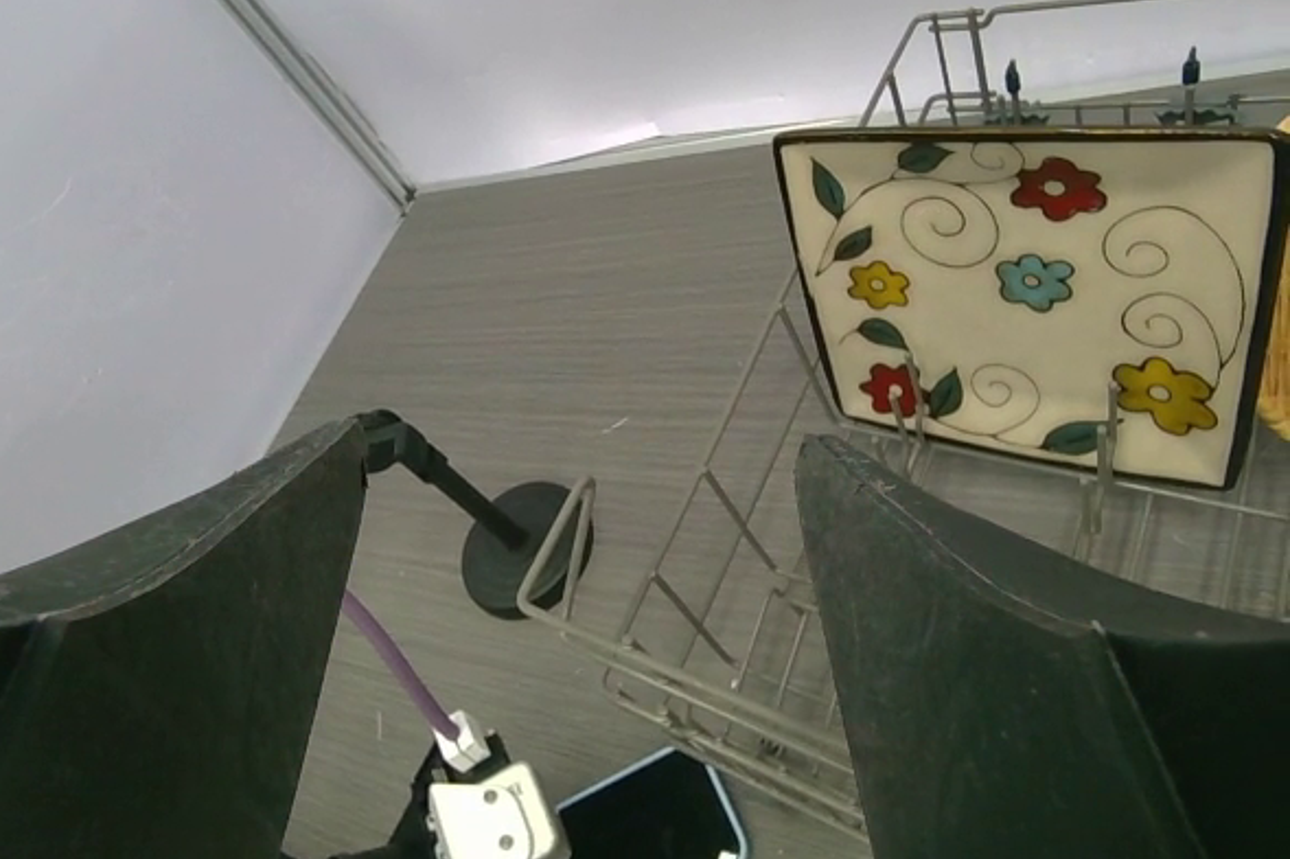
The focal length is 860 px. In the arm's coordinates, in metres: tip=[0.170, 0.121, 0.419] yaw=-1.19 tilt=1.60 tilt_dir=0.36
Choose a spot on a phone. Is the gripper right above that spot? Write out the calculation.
Phone: pixel (642, 827)
Going straight down, the gripper lands: below the image
Offset right in the image ≈ -0.177 m
Offset up in the image ≈ 0.044 m
Image right, in the arm's axes = (cos(yaw), sin(yaw)) = (cos(-1.19), sin(-1.19)) = (0.372, -0.928)
Image up, in the arm's axes = (-sin(yaw), cos(yaw)) = (0.928, 0.372)
Move = offset right × image right + offset up × image up = -0.177 × (0.372, -0.928) + 0.044 × (0.928, 0.372) = (-0.025, 0.181) m
Goal = tip + move = (0.170, 0.121) + (-0.025, 0.181) = (0.145, 0.302) m
Length of the move = √((-0.025)² + 0.181²) = 0.183 m
Lined up (within 0.02 m)? 0.183 ≥ 0.02, so no
